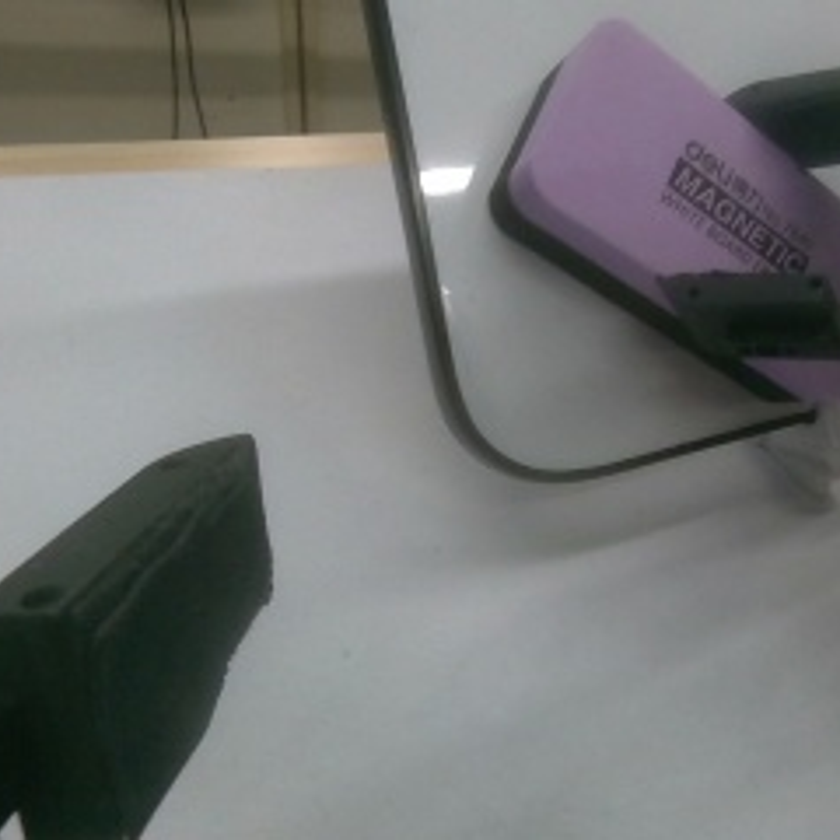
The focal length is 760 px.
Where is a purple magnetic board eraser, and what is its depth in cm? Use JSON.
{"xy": [649, 190], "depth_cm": 18.0}
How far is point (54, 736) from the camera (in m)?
0.060
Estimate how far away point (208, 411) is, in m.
0.240
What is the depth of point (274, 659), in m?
0.179
